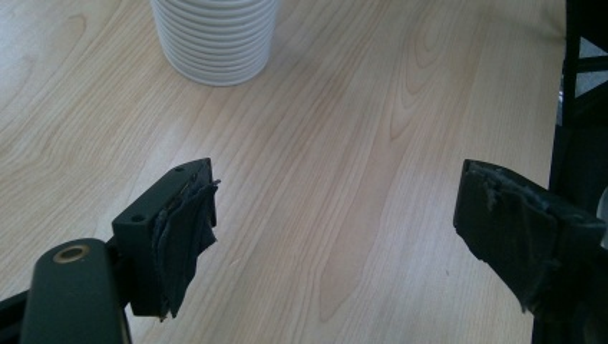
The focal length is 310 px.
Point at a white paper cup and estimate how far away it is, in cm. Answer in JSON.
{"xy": [215, 32], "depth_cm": 16.3}
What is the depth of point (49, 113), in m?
0.175
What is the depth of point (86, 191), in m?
0.166
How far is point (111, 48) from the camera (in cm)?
19.8
